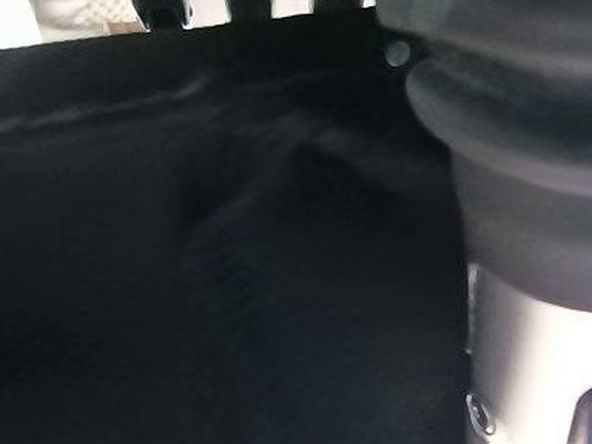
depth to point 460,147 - 0.063 meters
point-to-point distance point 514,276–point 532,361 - 0.013 meters
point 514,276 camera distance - 0.067 meters
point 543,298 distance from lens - 0.068 meters
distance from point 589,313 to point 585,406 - 0.015 meters
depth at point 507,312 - 0.070 meters
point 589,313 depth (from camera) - 0.069 meters
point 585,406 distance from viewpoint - 0.073 meters
